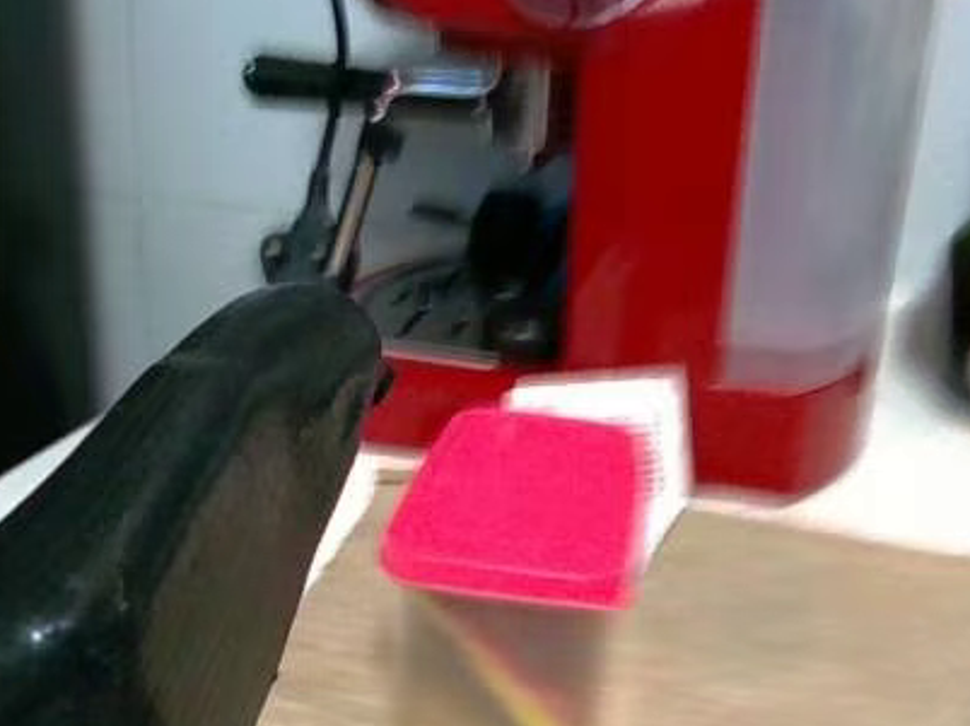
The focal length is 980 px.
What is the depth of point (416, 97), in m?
0.429
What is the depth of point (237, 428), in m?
0.069
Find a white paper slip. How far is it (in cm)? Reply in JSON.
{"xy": [645, 401], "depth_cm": 40.1}
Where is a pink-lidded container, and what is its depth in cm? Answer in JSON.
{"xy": [517, 527], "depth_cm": 24.9}
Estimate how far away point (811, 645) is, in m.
0.317
